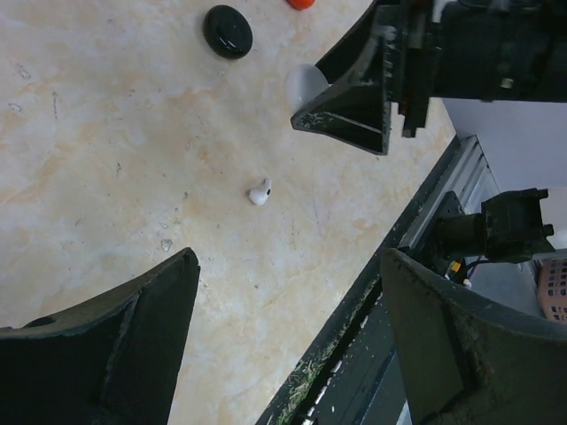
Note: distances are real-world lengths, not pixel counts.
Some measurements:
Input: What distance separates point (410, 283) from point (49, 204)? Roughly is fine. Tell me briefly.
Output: Just about 22 cm.
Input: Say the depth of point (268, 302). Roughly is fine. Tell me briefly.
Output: About 32 cm from the camera.
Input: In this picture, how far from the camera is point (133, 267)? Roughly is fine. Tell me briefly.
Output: Somewhere near 25 cm.
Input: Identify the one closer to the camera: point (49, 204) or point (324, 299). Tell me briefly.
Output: Going with point (49, 204).
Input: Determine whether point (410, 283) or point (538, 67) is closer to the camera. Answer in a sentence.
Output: Point (410, 283) is closer to the camera.
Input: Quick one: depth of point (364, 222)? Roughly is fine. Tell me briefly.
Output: Depth: 43 cm.
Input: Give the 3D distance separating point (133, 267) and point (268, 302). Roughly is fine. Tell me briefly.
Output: Best guess: 12 cm.
